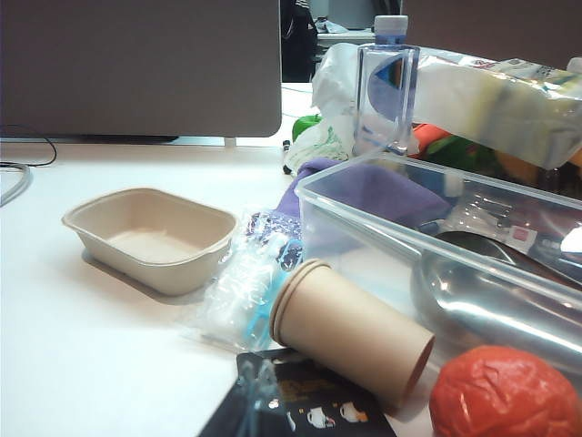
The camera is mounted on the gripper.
Let me know whether the metal ice scoop @ (496, 295) is farther from the camera than 20 inches. Return a boolean.
Answer: False
How far is the spot at (133, 26) from where the picture was taken?
Answer: Looks like 27.6 inches.
Depth to the beige pulp tray @ (150, 238), please.
Answer: I'd say 19.0 inches.
Which is farther out, the spot at (255, 83) or the spot at (376, 177)?
Answer: The spot at (255, 83), I'd say.
